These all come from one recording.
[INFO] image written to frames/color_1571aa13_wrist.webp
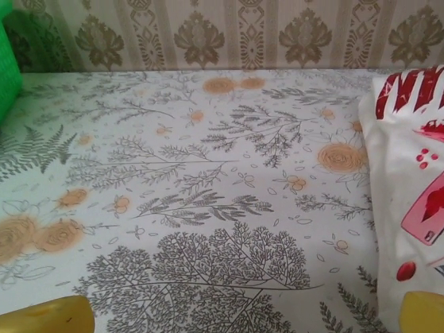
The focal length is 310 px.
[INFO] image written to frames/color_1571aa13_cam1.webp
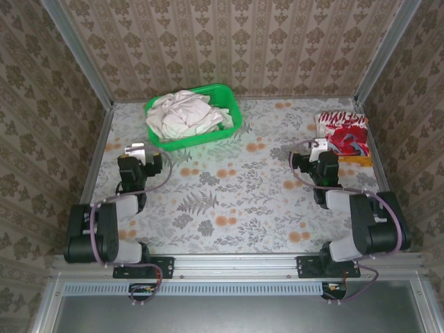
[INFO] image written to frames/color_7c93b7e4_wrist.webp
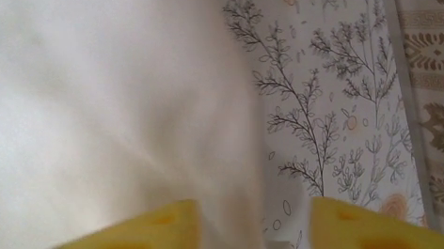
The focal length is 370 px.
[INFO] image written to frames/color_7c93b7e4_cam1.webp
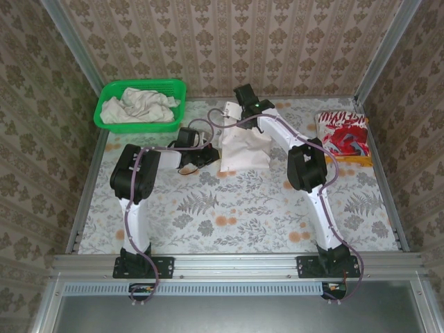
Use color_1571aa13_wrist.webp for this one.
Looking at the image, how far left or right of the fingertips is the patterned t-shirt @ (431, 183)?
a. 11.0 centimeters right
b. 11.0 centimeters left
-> a
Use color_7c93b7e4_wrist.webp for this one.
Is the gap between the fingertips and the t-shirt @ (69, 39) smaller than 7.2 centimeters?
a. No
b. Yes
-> a
